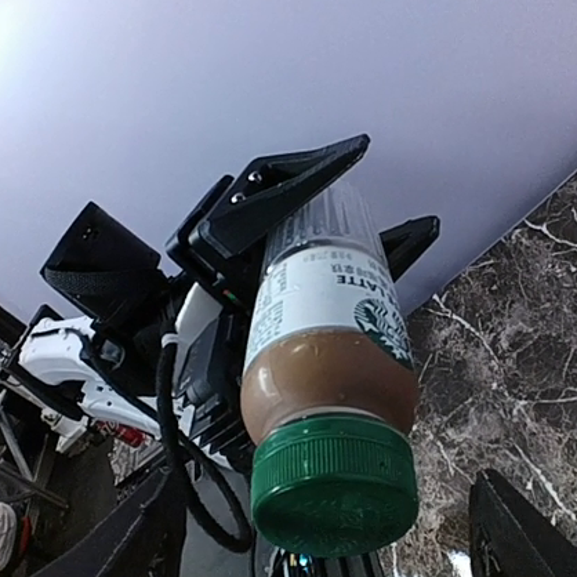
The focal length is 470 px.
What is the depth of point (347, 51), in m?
0.515
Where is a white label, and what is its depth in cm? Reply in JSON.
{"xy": [325, 286], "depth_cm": 14.5}
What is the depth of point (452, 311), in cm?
59.1
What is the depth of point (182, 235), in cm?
21.7
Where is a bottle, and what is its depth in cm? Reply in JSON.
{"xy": [330, 383], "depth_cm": 11.6}
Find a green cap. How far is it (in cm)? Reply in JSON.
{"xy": [333, 475], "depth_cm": 9.4}
